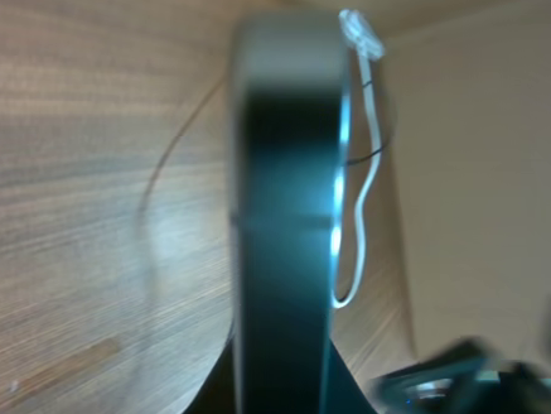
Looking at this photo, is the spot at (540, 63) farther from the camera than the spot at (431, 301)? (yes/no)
no
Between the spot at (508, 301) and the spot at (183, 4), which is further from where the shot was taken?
spot at (508, 301)
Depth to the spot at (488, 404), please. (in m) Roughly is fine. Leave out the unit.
0.25
